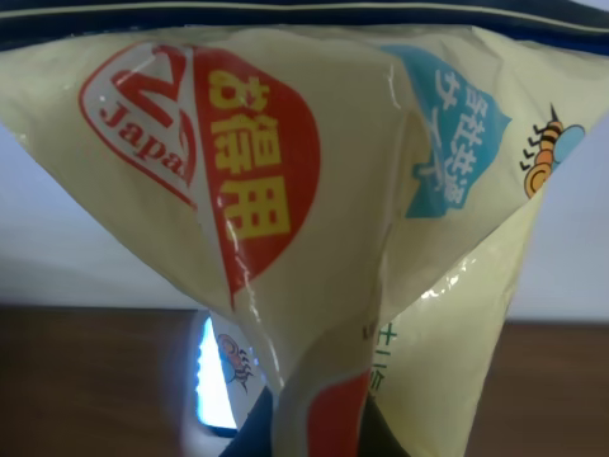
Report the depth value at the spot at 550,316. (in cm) 30.2 cm
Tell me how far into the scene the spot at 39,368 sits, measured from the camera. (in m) 0.443 m
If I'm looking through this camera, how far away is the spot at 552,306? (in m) 0.293 m
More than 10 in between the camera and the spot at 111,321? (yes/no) yes
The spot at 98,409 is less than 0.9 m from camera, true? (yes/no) yes
